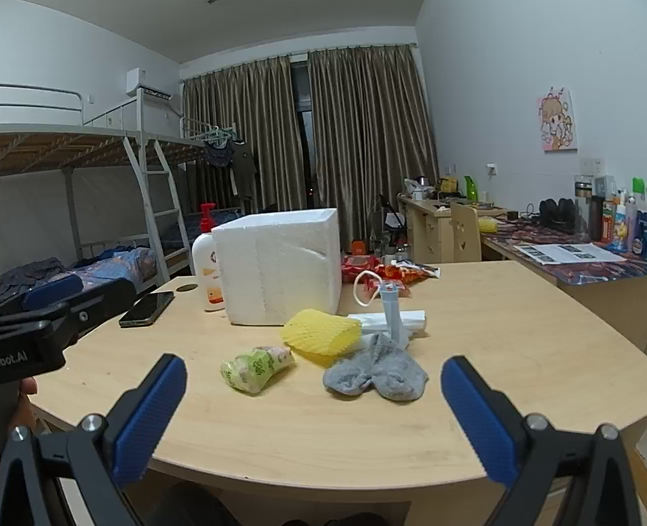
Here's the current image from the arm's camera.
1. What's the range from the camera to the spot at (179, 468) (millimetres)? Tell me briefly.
The spot at (179, 468) appears at a camera distance of 199 millimetres.
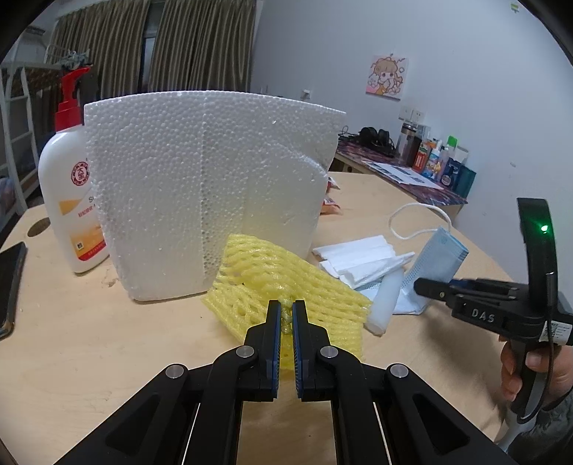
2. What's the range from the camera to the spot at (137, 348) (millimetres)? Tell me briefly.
The spot at (137, 348) appears at a camera distance of 128 millimetres.
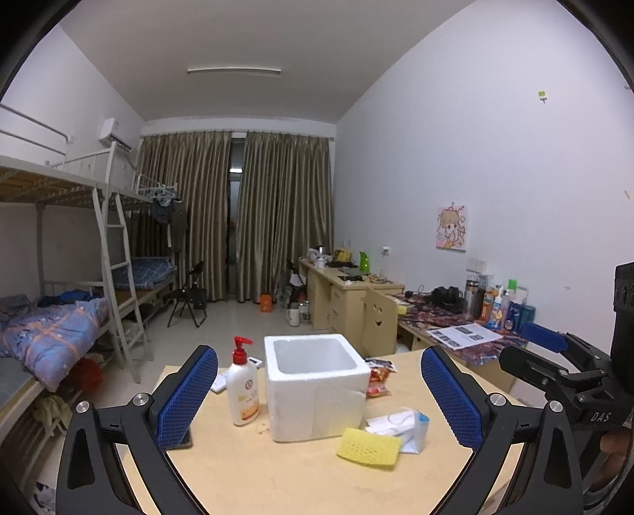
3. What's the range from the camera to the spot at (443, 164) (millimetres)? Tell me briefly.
The spot at (443, 164) appears at a camera distance of 1487 millimetres.
